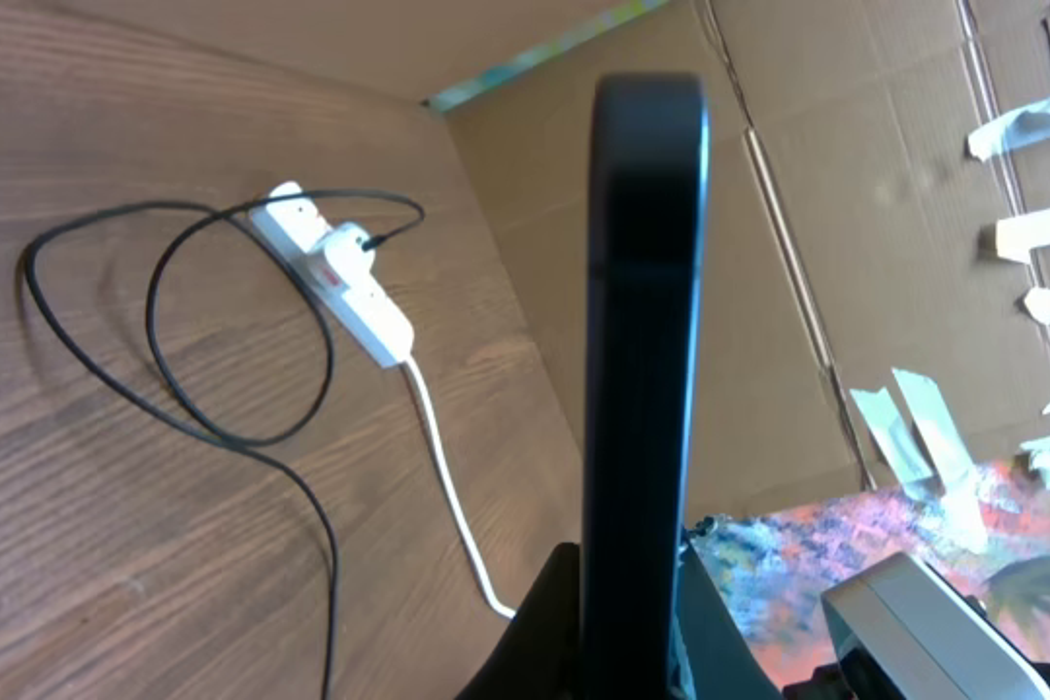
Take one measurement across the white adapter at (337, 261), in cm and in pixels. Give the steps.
Physical size: about 18.7 cm
Endpoints: (281, 201), (411, 340)
Size in pixels = sqrt((411 - 281)^2 + (340 - 201)^2) = 190 px
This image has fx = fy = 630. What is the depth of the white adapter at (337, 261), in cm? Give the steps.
Depth = focal length * physical size / size in pixels = 630 * 18.7 / 190 = 62.0 cm
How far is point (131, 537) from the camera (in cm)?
38.6
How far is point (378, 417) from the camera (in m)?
0.635
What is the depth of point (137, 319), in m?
0.434
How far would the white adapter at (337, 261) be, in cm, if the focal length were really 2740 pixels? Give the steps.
Depth = focal length * physical size / size in pixels = 2740 * 18.7 / 190 = 269.7 cm
